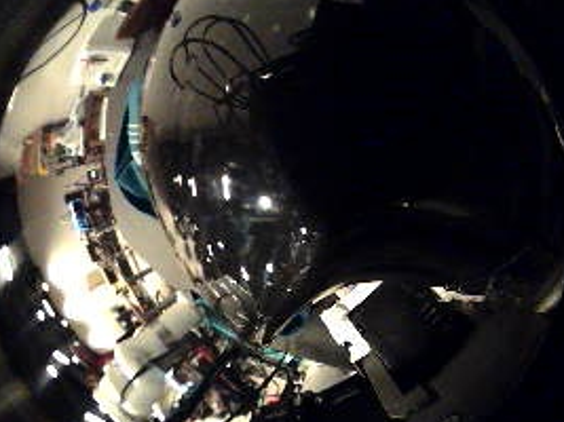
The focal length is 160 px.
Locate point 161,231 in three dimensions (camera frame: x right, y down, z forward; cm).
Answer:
(-22.3, 3.8, 25.3)

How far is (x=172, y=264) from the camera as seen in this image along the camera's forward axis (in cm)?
27.3

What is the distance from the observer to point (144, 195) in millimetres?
172

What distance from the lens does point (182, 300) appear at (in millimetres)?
439

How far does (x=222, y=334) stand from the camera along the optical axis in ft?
1.47

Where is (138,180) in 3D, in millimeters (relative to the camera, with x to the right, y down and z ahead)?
(-183, -39, 158)

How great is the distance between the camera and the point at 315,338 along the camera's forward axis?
0.17m

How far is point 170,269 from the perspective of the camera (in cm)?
28.4

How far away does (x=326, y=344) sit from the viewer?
0.17 m

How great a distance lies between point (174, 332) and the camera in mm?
340

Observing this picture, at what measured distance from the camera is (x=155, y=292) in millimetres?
2766
